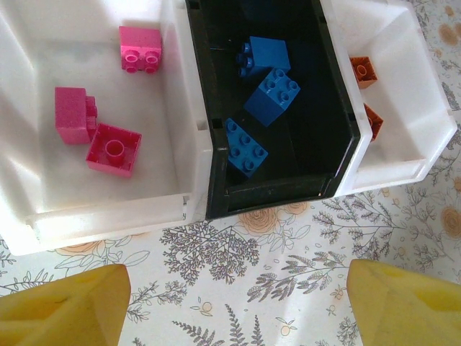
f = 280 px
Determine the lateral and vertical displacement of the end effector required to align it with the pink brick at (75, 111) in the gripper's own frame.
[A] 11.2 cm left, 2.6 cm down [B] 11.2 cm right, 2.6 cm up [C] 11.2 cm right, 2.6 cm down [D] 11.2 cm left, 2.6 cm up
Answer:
[D] 11.2 cm left, 2.6 cm up
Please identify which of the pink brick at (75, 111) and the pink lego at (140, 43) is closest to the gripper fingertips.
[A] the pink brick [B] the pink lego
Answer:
[A] the pink brick
